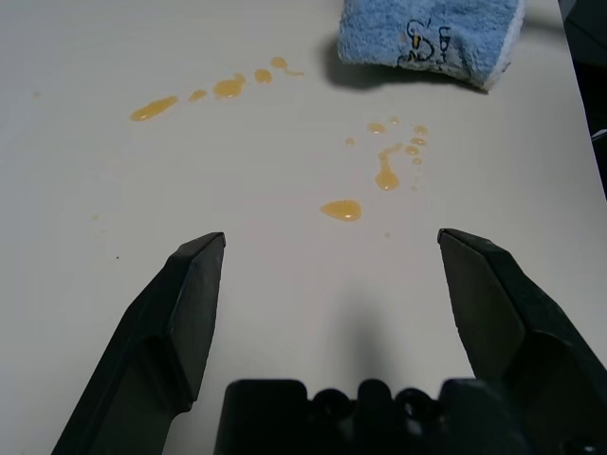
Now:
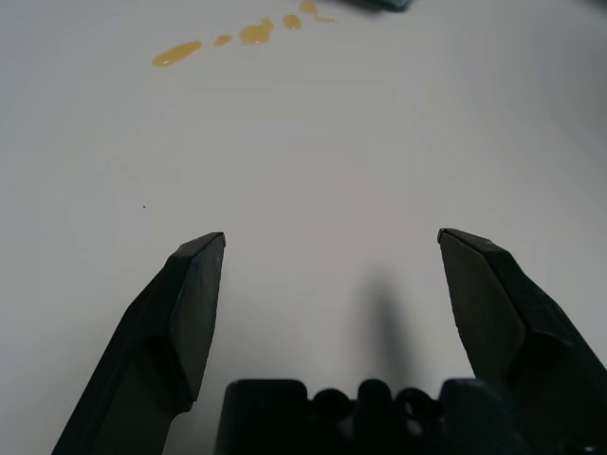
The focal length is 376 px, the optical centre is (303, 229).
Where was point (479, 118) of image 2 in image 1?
[440, 163]
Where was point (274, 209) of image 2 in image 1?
[246, 258]
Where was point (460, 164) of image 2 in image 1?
[423, 208]
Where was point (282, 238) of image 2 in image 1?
[254, 286]
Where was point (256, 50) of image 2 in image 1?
[230, 104]
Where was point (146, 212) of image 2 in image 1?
[121, 266]
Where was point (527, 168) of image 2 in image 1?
[486, 209]
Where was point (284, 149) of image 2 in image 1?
[256, 198]
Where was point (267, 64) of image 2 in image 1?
[240, 117]
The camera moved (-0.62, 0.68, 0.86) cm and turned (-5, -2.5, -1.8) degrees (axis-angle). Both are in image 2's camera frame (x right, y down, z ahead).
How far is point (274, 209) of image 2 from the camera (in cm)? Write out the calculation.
In image 1: (246, 258)
Lens distortion: small
Corrected for the turn = (246, 258) rotated by (5, 2.5, 1.8) degrees = (262, 224)
Parallax in y = 224 - 209 = 15 px
Pixels from centre = 224 - 229 = -5 px
Depth = (focal length * move down - pixels from centre * move ahead) / parallax = (376 * 0.68 - (-5) * 0.86) / 15 = (255.68 - (-4.3)) / 15 = 259.98 / 15 = 17.3 cm
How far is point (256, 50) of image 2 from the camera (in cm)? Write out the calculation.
In image 1: (230, 104)
Lens distortion: small
Corrected for the turn = (230, 104) rotated by (5, 2.5, 1.8) degrees = (249, 65)
Parallax in y = 65 - 50 = 15 px
Pixels from centre = 65 - 229 = -164 px
Depth = (focal length * move down - pixels from centre * move ahead) / parallax = (376 * 0.68 - (-164) * 0.86) / 15 = (255.68 - (-141.04)) / 15 = 396.72 / 15 = 26.4 cm
